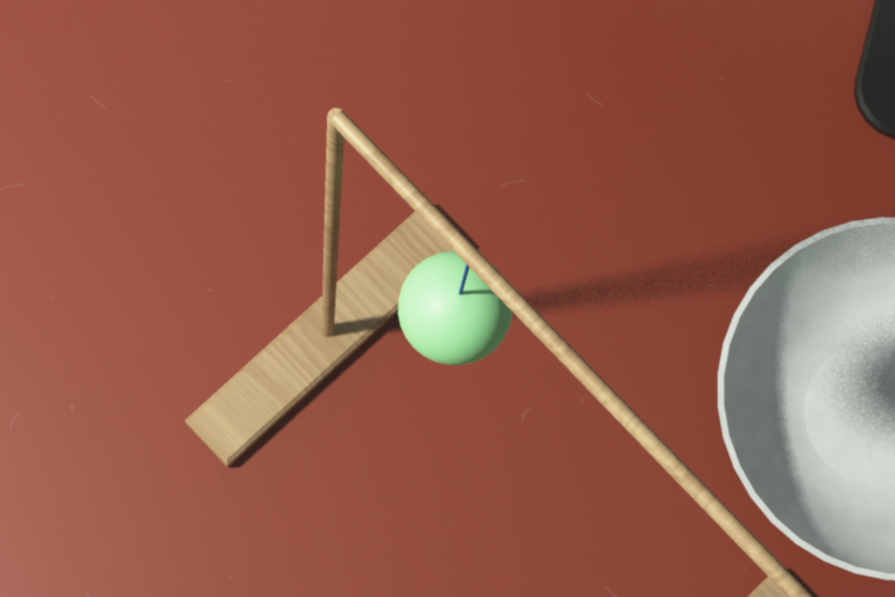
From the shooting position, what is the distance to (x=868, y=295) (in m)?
1.244

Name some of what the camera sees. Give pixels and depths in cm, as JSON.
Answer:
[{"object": "ball", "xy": [449, 312], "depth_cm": 92.2}]

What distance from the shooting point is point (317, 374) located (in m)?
1.222

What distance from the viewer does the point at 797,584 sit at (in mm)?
844

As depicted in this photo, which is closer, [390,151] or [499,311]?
[499,311]

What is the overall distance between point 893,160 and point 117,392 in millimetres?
405

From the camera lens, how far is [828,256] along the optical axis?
1224mm

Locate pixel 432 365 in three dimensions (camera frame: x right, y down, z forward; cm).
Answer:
(-0.8, 3.3, 123.8)

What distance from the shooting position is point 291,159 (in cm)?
125.7

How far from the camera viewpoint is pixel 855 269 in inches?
48.60

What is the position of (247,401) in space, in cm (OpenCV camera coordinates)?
(-9.6, 5.0, 121.7)

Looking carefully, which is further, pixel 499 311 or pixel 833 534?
pixel 833 534

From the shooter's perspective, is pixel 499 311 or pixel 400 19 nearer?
pixel 499 311

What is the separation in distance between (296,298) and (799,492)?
262mm

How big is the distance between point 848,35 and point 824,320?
152mm

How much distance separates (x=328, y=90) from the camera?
4.152ft

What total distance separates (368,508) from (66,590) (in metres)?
0.149

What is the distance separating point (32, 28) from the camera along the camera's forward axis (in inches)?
49.77
